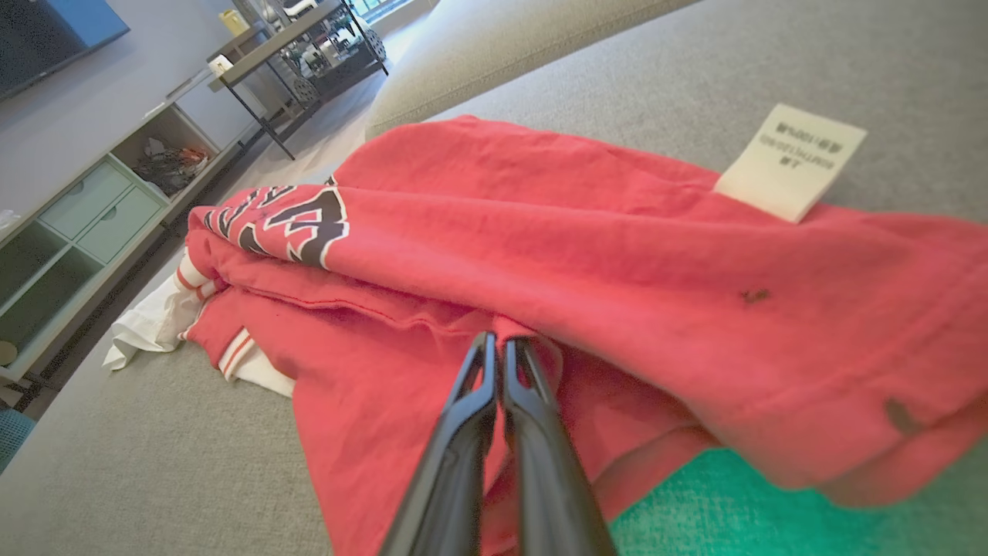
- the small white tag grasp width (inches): 1.0
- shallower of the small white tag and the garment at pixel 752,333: garment
